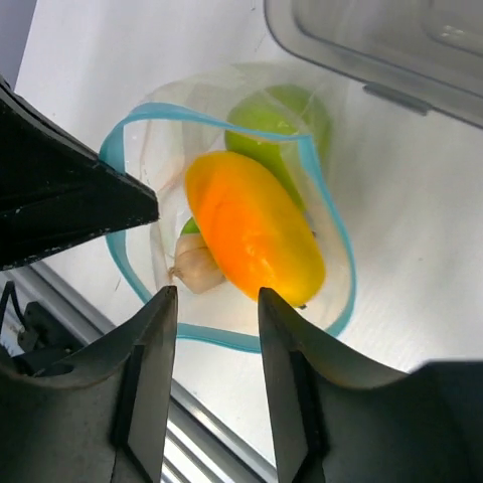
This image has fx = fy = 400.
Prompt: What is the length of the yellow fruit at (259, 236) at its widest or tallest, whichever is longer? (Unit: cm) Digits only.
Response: 10.7

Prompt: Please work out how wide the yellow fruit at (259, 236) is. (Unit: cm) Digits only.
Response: 5.9

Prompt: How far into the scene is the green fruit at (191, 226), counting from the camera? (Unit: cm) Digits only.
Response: 27.4

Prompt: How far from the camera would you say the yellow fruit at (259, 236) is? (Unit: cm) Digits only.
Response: 22.3

